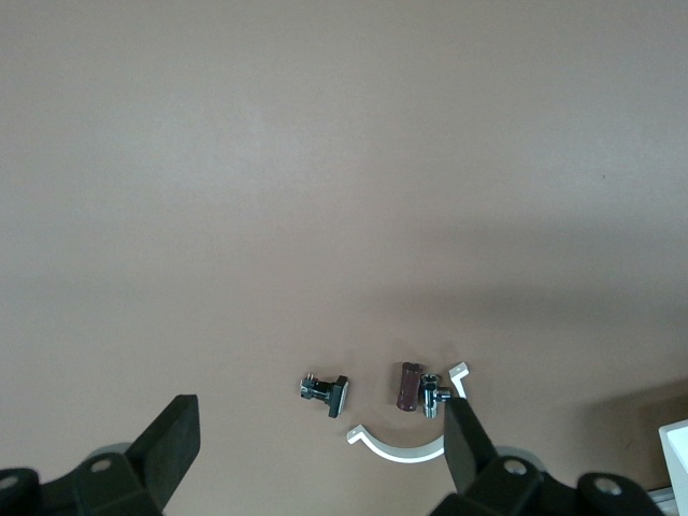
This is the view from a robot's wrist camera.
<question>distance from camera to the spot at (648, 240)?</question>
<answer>0.540 m</answer>
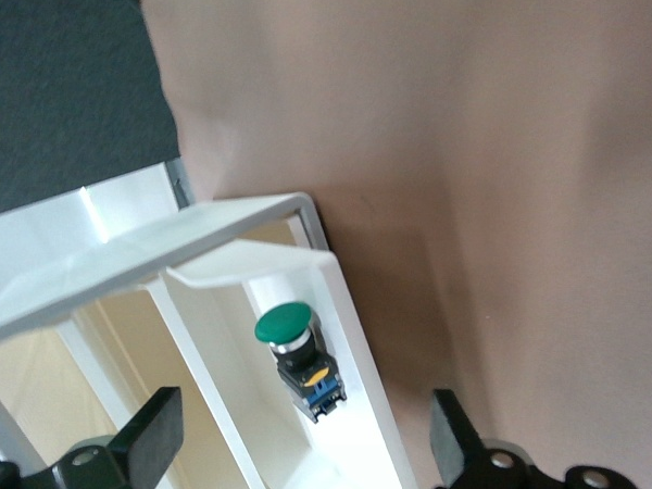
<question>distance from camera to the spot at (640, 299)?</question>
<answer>0.177 m</answer>
